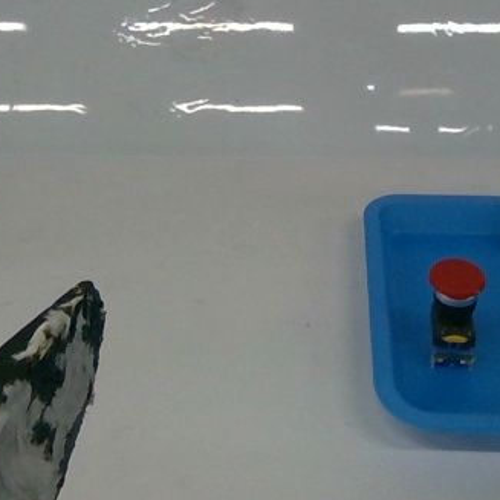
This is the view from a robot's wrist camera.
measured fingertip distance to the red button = 33 centimeters
